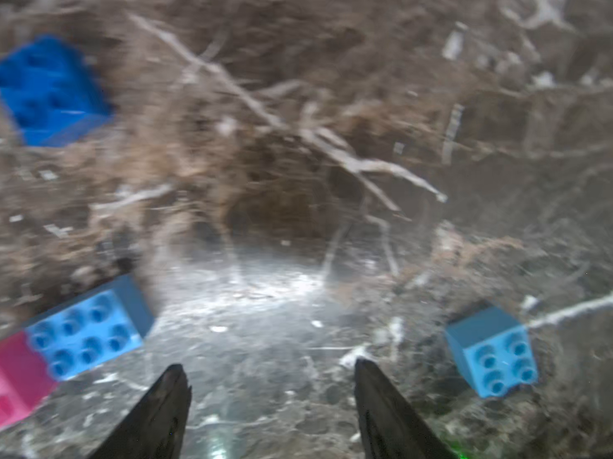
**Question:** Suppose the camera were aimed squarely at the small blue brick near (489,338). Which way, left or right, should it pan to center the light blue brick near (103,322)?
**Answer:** left

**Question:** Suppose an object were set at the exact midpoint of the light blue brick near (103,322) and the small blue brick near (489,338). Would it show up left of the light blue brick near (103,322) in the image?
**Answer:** no

